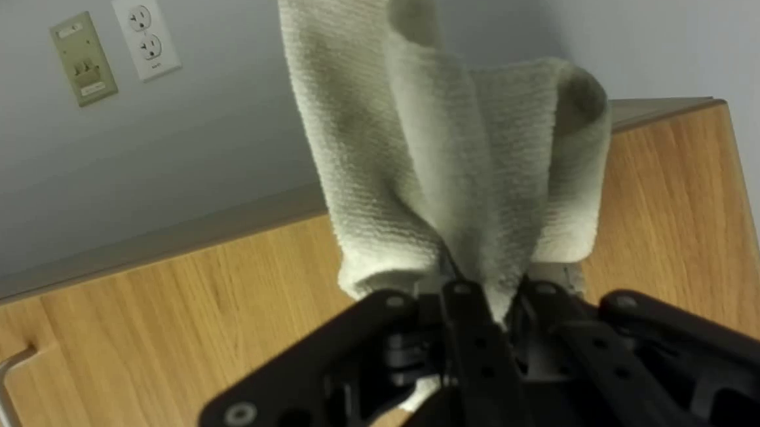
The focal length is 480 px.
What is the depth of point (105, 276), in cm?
30.9
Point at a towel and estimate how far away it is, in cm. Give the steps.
Location: (459, 148)
Endpoints: (310, 145), (608, 145)
Size in pixels = 608 - 310 = 298 px
Actual size ~ 9.2 cm
Depth = focal length * actual size / size in pixels = 480 * 9.2 / 298 = 14.8 cm
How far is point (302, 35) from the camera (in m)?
0.152
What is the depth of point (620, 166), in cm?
22.4
